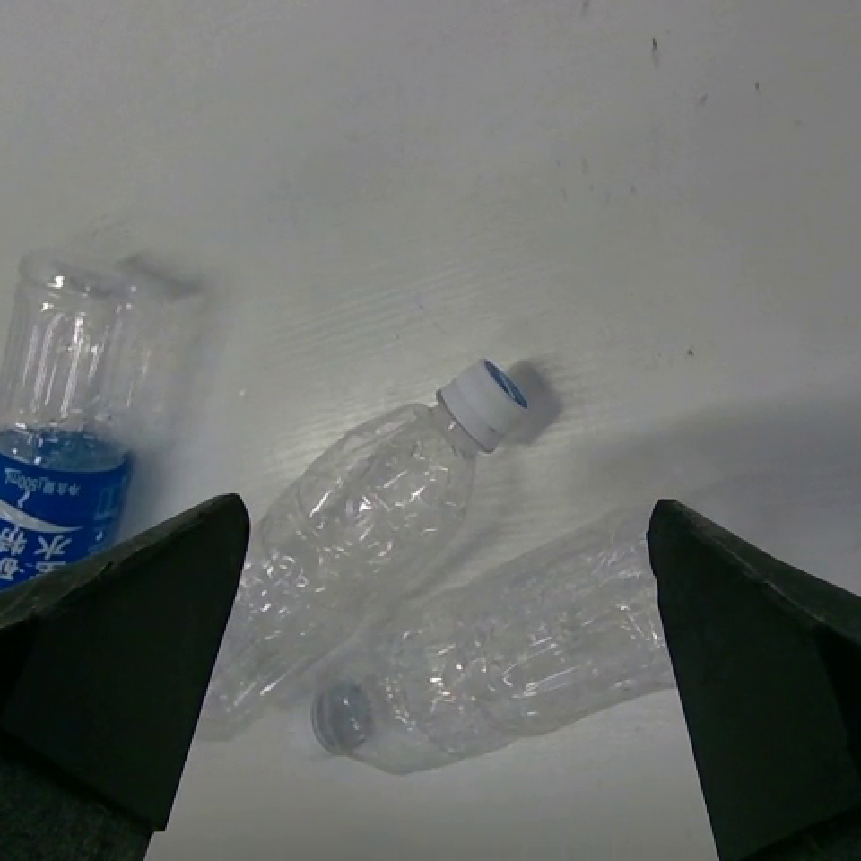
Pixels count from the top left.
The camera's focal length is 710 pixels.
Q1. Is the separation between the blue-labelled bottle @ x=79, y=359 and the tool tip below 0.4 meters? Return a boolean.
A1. true

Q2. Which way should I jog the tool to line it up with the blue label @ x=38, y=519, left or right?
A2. left

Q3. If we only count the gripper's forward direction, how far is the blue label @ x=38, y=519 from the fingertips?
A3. approx. 8.8 centimeters

